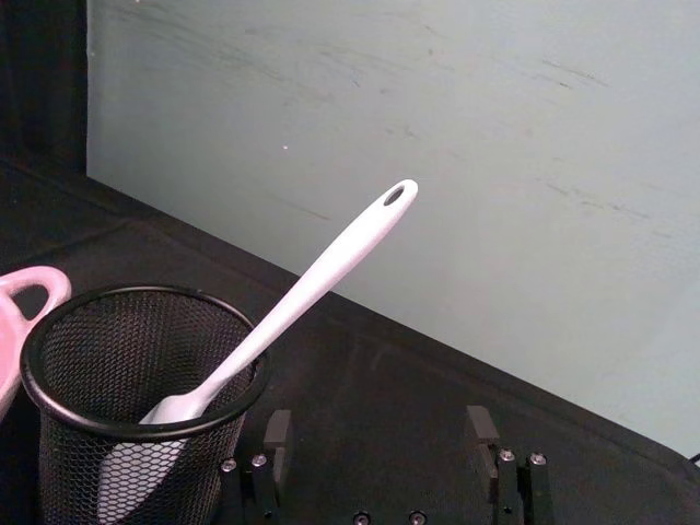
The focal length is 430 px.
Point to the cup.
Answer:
(46, 328)

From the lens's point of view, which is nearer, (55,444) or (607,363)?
(55,444)

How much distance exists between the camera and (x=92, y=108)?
2.660 ft

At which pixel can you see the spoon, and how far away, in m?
(319, 278), 0.175 m

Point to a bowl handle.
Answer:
[28,288]

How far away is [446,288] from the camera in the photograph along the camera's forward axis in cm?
73.3

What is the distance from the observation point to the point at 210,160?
0.775m

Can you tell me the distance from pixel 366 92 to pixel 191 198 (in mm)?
395

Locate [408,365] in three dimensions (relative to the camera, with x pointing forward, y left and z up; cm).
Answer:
(38.4, -5.3, -9.2)

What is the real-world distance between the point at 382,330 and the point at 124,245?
261mm

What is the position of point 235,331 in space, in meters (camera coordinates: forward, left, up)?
(0.205, 0.054, -0.033)

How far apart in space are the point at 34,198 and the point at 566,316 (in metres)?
0.727

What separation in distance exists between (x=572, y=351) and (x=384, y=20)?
59.3 cm

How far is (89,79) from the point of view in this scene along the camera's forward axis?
0.786 metres

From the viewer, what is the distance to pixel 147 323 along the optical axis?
0.207 meters

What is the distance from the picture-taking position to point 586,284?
0.657 m

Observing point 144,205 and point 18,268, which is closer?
point 18,268

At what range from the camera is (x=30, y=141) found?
0.761 m

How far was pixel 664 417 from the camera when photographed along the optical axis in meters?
0.703

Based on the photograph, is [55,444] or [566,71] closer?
[55,444]
